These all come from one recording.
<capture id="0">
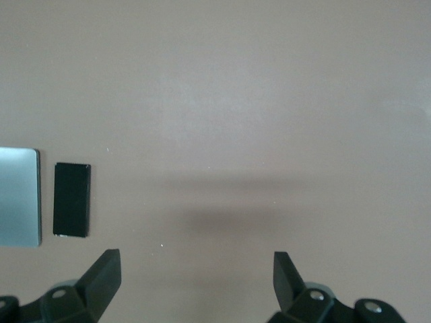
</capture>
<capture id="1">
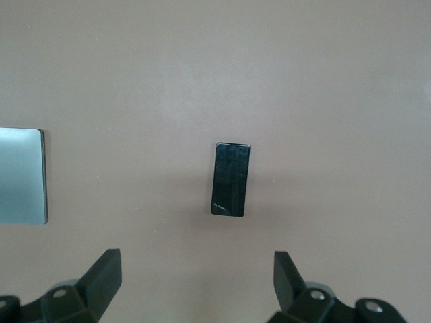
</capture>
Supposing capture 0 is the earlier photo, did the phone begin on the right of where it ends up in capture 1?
no
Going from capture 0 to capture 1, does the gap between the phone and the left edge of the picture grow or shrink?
grow
